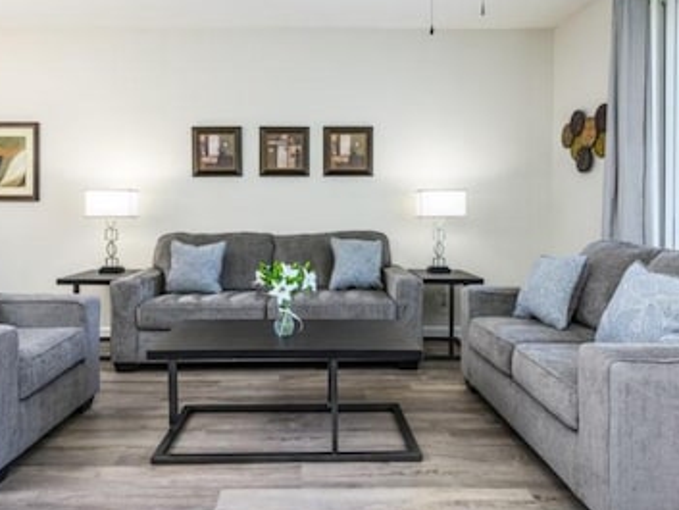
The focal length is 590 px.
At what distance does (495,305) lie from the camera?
360cm

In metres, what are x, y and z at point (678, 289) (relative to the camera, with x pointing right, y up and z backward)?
(1.31, -0.13, -2.40)

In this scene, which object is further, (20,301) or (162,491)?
(20,301)

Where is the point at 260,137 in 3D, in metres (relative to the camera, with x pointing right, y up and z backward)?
(-0.66, 0.98, -4.84)

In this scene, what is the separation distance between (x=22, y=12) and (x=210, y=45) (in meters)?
1.44

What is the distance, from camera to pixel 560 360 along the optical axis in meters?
2.47

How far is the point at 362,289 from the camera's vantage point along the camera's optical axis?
4408mm

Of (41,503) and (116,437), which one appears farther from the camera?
(116,437)

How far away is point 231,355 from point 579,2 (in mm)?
3616

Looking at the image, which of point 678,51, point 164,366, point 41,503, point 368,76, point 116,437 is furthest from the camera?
point 368,76

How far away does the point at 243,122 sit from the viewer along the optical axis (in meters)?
4.84

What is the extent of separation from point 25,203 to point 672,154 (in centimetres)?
473

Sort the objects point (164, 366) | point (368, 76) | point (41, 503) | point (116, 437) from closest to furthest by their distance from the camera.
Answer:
point (41, 503), point (116, 437), point (164, 366), point (368, 76)

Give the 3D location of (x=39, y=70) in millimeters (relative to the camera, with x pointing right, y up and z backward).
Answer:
(-2509, 1543, -4719)

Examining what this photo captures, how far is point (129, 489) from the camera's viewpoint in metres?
2.33

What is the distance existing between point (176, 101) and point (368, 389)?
2829mm

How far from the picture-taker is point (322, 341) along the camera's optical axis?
2767 mm

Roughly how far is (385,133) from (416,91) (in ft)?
1.44

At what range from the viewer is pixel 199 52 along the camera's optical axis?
4.78m

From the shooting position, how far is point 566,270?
3.28m

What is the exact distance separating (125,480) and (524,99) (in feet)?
13.6

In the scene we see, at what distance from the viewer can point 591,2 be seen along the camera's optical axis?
427 centimetres

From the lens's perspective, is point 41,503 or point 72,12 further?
point 72,12
